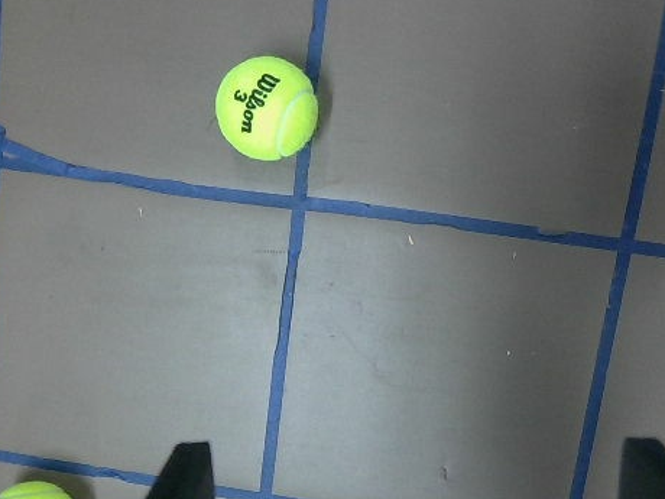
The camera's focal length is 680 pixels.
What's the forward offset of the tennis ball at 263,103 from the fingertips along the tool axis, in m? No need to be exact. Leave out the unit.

0.29

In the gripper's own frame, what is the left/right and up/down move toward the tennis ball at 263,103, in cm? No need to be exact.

left by 8, up by 10

